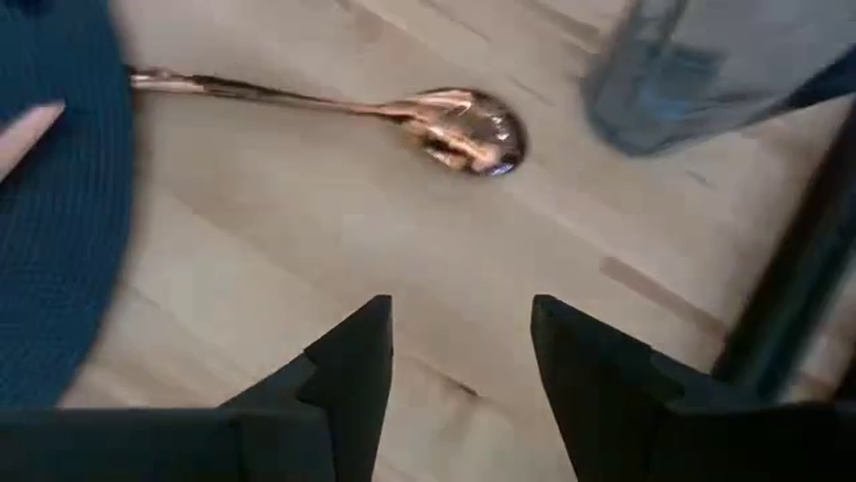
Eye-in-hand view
Fingertips: closer than 2 in to the spoon?

No

